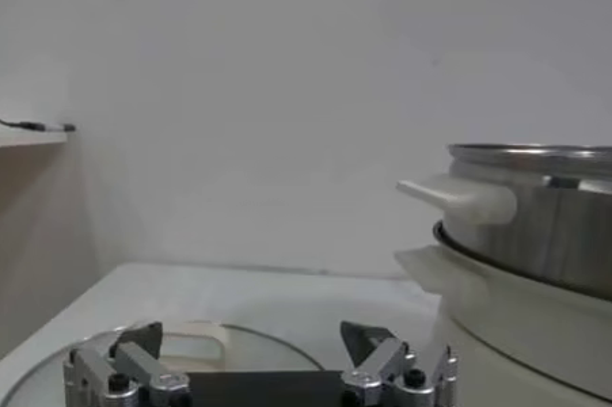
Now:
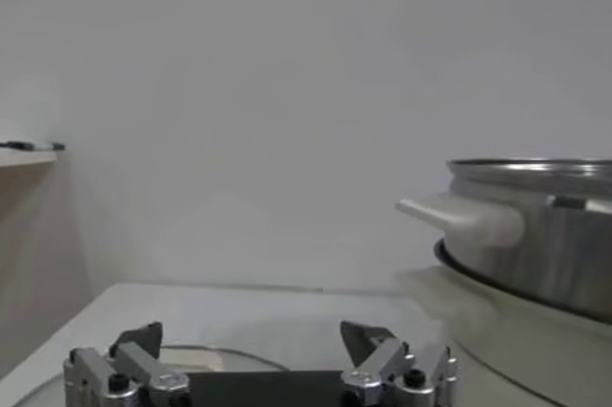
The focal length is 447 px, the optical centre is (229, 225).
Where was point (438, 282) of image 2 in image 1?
[436, 260]
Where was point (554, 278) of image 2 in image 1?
[545, 255]
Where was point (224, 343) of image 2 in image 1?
[231, 320]
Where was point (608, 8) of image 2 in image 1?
out of view
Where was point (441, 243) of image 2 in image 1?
[440, 224]
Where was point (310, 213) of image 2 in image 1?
[315, 197]
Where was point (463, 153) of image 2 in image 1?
[464, 139]
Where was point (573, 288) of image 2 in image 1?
[564, 264]
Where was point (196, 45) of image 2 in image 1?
[205, 28]
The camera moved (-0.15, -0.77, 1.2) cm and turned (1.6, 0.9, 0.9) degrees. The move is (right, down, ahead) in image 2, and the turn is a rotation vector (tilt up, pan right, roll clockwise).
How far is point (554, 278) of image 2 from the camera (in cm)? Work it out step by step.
Match in image 1: (545, 255)
Lens distortion: small
With the camera's turn undone = (545, 255) rotated by (-1.6, -0.9, -0.9) degrees = (536, 262)
Parallax in x = 536 − 554 = -18 px
Pixels from centre = 536 − 229 = 307 px
Depth = (focal length × move right − pixels from centre × move ahead) ÷ parallax = (447 × (-0.15) − 307 × 1.2) ÷ (-18) = (-67.05 − 368.4) ÷ (-18) = -435.45 ÷ (-18) = 24.2 cm
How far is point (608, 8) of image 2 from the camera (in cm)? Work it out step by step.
Match in image 1: out of view, so can't triangulate
Depth by eye ≈ 56.8 cm
